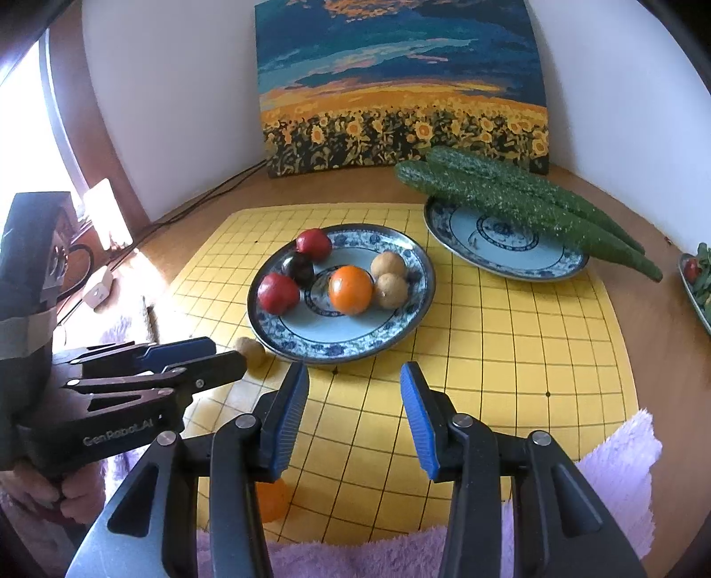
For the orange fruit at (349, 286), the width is 3.0cm.
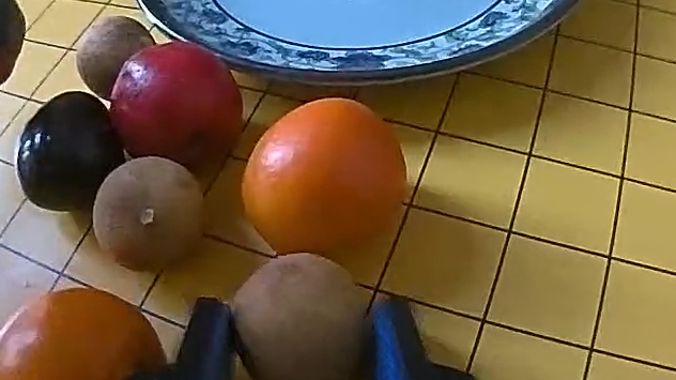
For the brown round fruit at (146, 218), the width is 2.3cm.
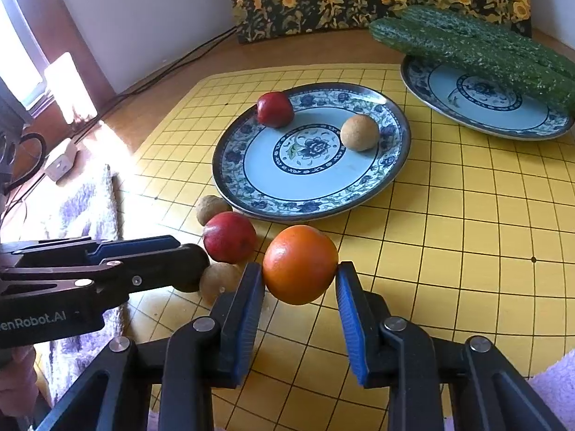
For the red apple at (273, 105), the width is 2.9cm.
